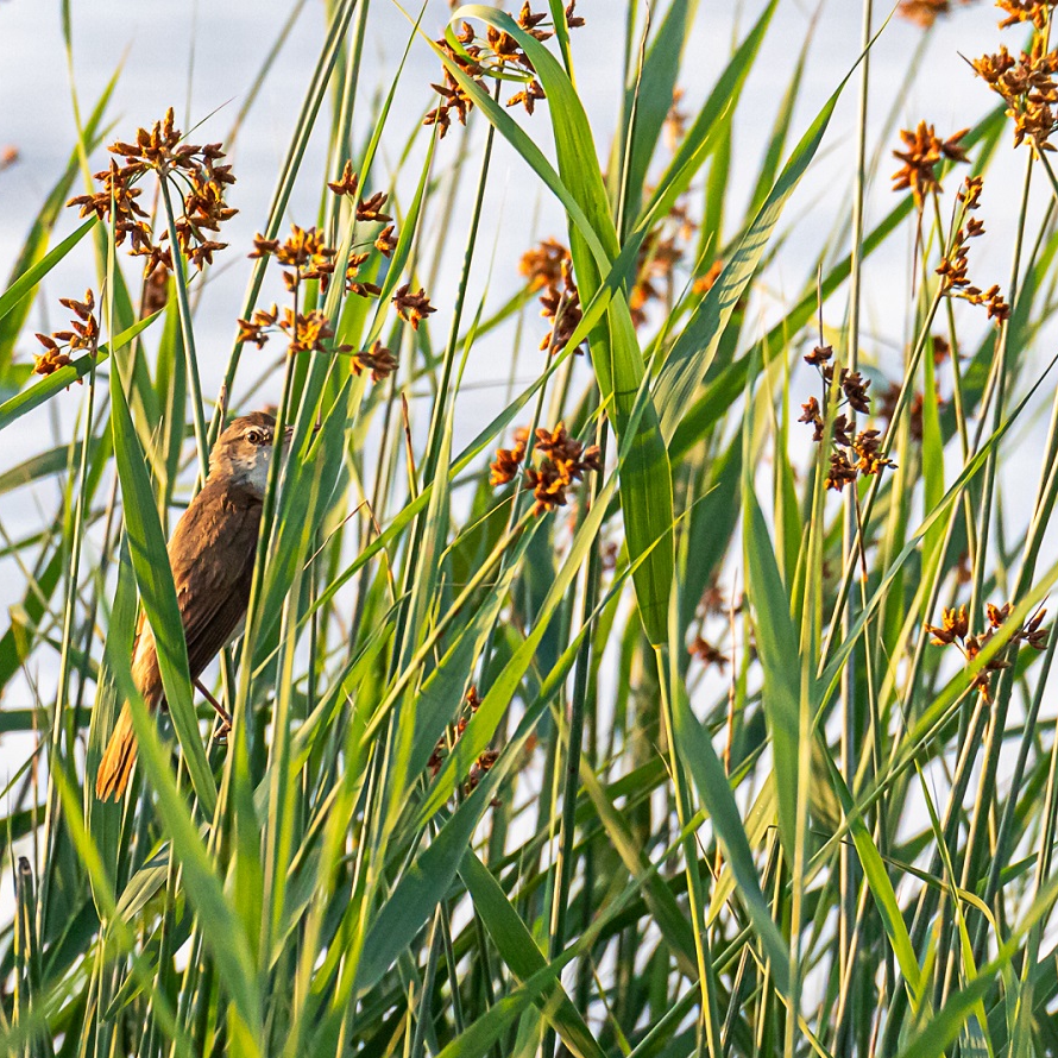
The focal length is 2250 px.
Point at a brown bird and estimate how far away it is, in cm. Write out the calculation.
Location: (203, 578)
Opposite edges: (112, 798), (268, 414)
Span in pixels = √((268 - 112)² + (798 - 414)²) = 414 px
True span ≈ 17.5 cm
Distance = focal length · true span / span in pixels = 2250 · 17.5 / 414 = 95.1 cm
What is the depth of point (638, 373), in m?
0.680
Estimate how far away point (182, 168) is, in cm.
67.1
